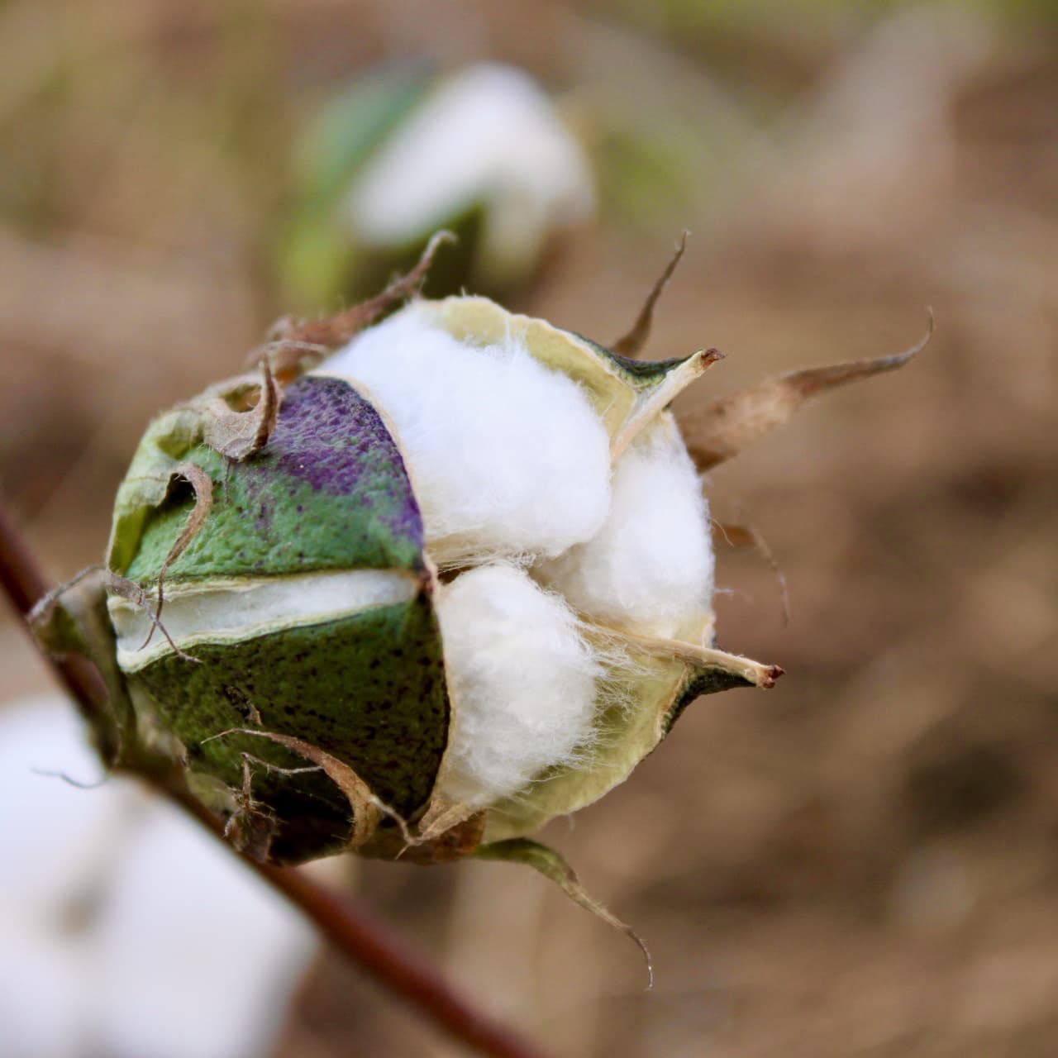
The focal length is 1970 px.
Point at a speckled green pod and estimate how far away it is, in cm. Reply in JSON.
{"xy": [352, 615], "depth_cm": 12.1}
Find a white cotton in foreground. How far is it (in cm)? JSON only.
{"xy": [486, 440], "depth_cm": 12.6}
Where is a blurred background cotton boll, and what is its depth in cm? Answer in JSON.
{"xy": [434, 183], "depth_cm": 24.6}
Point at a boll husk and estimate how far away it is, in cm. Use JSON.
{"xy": [422, 577], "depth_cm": 11.9}
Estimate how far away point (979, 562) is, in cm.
33.2
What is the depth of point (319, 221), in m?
0.26
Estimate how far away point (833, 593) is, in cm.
33.0
